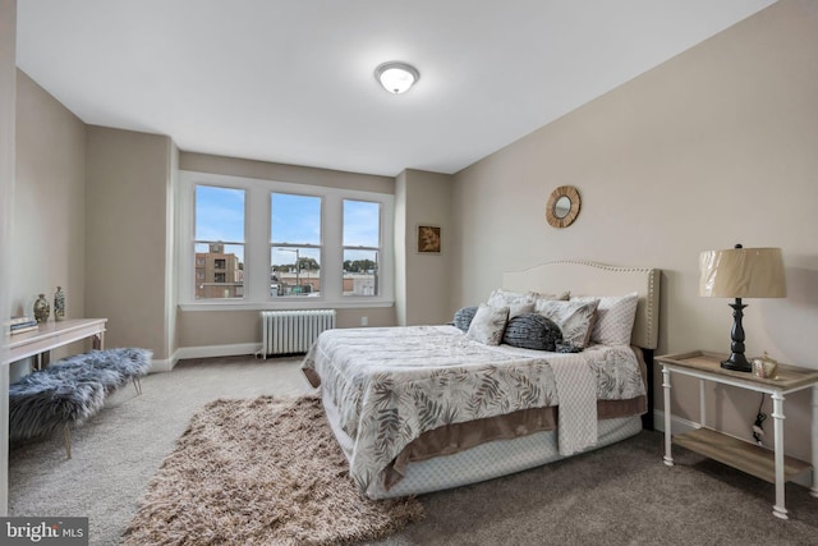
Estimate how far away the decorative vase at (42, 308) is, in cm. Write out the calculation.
Opposite edges: (41, 293), (41, 323)
Actual size: about 24.0 cm
Size in the image = 323 - 293 = 30 px
Focal length: about 350 px
Depth = focal length * actual size / size in the image = 350 * 24.0 / 30 = 280.0 cm
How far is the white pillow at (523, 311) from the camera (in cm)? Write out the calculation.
Opposite edges: (509, 313), (534, 305)
Actual size: about 21.5 cm
Size in the image = sqrt((534 - 509)^2 + (313 - 305)^2) = 26 px
Depth = focal length * actual size / size in the image = 350 * 21.5 / 26 = 289.4 cm
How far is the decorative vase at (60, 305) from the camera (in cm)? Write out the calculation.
Opposite edges: (59, 286), (59, 321)
Actual size: about 30.7 cm
Size in the image = 321 - 286 = 35 px
Depth = focal length * actual size / size in the image = 350 * 30.7 / 35 = 307.0 cm
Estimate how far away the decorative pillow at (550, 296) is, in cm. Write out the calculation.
Opposite edges: (533, 296), (571, 296)
Actual size: about 33.2 cm
Size in the image = 571 - 533 = 38 px
Depth = focal length * actual size / size in the image = 350 * 33.2 / 38 = 305.8 cm
